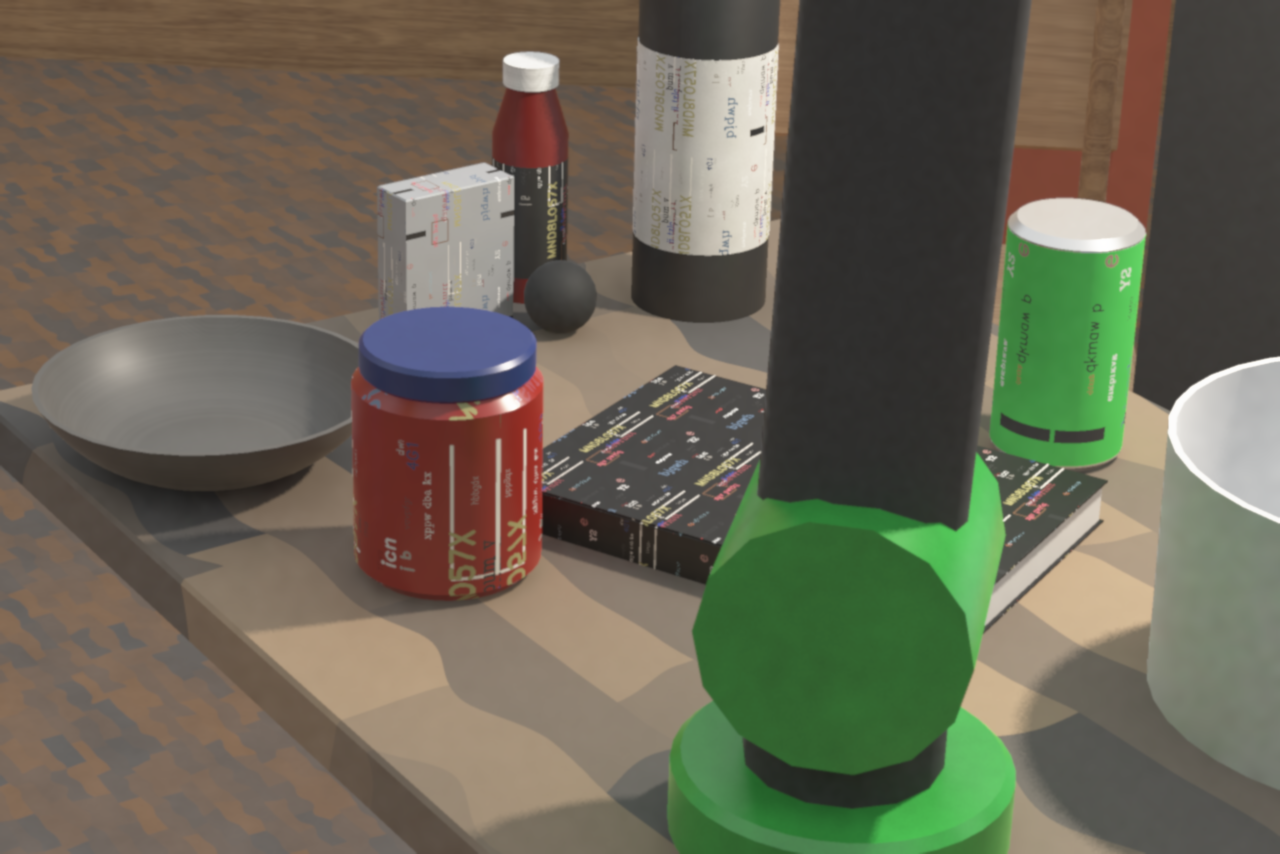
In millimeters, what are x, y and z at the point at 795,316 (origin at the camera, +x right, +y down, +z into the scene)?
(54, -38, 957)

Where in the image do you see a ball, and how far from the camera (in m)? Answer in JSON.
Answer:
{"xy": [560, 297], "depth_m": 1.487}

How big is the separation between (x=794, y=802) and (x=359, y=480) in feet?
0.966

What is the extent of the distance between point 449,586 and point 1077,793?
0.294 meters

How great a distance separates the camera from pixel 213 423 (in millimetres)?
1384

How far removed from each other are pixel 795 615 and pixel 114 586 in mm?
2203

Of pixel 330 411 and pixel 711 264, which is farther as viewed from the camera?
pixel 711 264

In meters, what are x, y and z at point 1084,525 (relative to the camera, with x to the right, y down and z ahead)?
(0.208, 0.046, 1.303)

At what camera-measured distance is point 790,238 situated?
3.122 feet

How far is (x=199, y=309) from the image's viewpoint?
381.7cm

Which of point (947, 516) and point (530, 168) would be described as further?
point (530, 168)

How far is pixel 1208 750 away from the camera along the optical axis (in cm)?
112.7

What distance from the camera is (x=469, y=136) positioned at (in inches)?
177.90

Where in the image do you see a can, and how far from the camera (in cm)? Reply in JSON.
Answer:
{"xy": [1066, 332], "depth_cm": 133.4}

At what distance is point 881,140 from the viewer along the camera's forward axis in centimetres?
91.2

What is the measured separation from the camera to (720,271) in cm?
152.0

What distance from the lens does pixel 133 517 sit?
51.02 inches

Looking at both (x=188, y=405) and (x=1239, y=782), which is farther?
(x=188, y=405)

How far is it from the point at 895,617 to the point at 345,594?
0.347 meters
